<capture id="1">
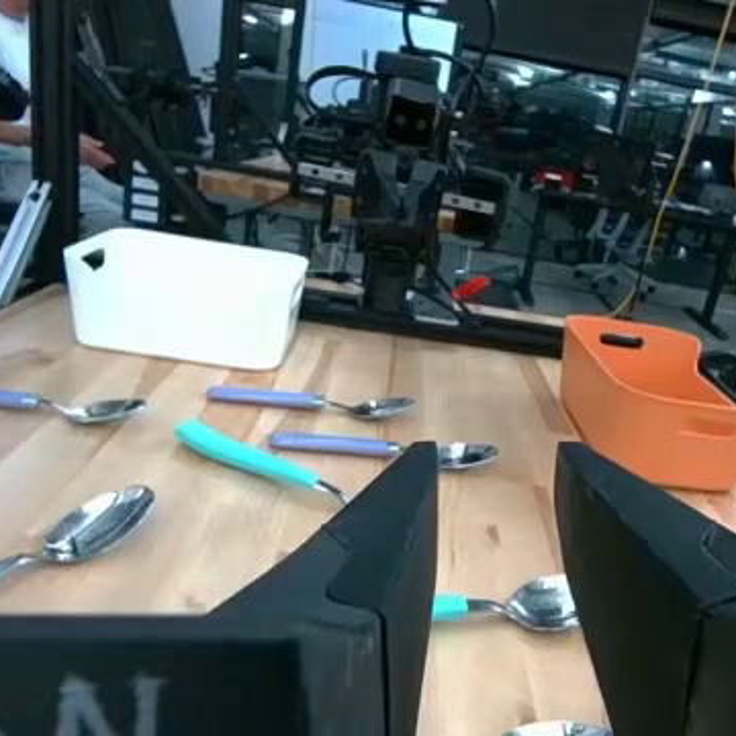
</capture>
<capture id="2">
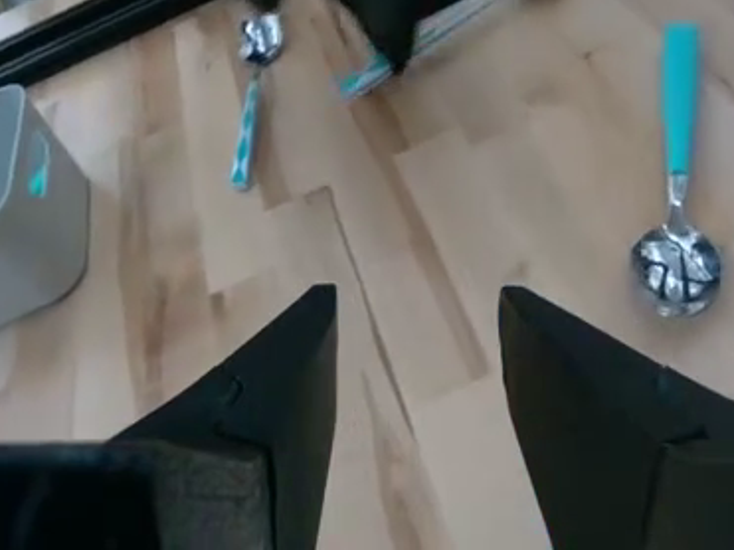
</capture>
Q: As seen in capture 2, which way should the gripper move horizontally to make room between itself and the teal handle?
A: Left
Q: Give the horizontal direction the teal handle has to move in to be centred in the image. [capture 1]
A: Right
